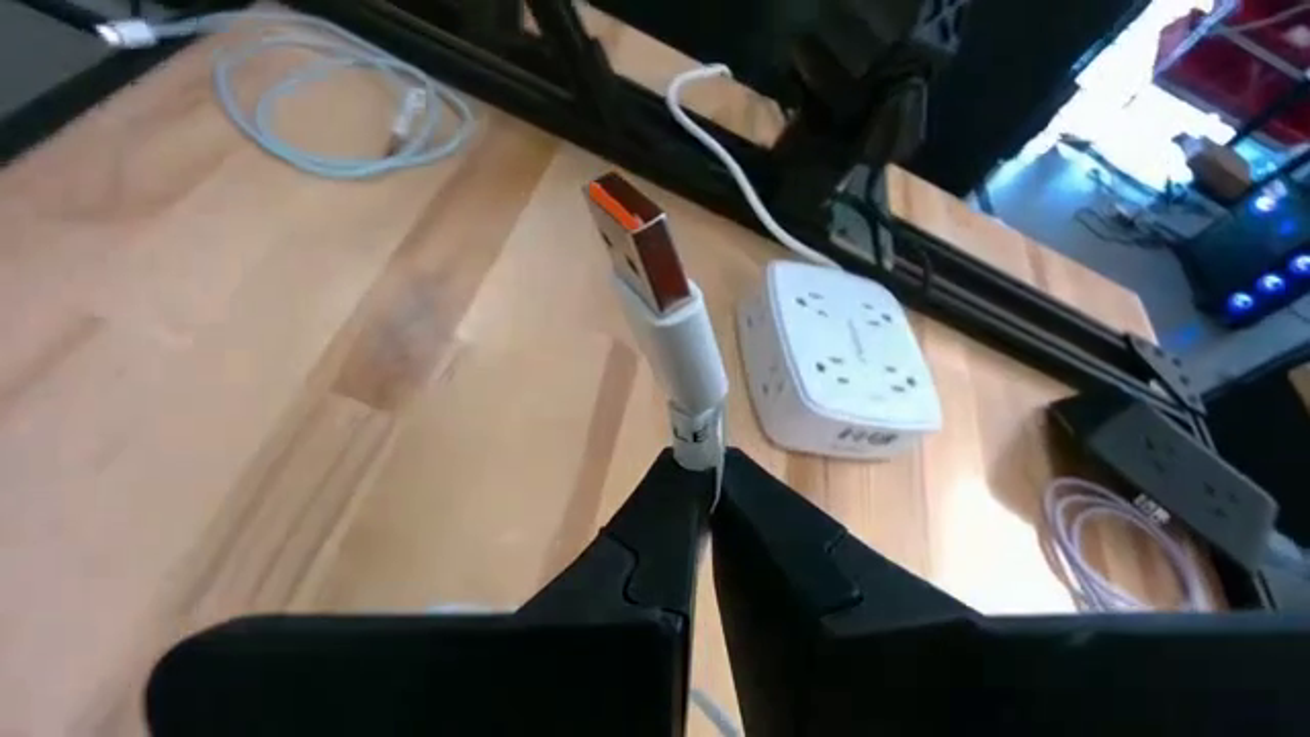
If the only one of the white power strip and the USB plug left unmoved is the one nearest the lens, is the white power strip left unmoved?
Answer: no
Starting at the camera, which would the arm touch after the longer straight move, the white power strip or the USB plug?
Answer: the white power strip
